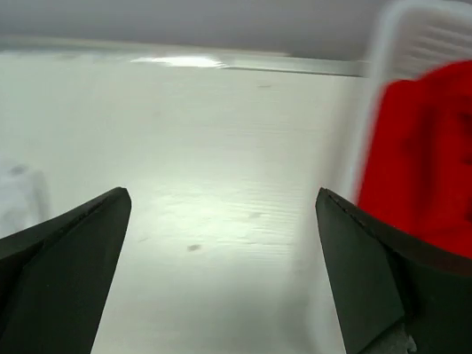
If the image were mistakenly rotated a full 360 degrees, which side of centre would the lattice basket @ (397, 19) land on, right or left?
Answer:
right
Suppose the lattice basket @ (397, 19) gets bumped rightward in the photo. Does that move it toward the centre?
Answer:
no
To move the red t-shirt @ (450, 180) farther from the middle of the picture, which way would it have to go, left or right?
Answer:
right
